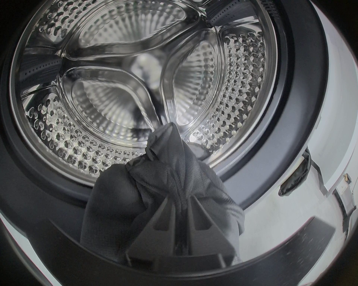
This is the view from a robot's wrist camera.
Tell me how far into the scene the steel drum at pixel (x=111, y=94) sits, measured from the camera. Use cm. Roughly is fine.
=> Around 21 centimetres.
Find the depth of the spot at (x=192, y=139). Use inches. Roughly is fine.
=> 14 inches.
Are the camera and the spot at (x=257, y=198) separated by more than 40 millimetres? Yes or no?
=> Yes
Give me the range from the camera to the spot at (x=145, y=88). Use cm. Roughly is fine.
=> The spot at (x=145, y=88) sits about 22 centimetres away.
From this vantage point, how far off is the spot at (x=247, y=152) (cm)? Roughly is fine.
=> Depth: 12 centimetres.
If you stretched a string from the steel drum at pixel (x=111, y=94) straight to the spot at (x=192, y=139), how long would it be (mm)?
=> Roughly 295 millimetres in a straight line.
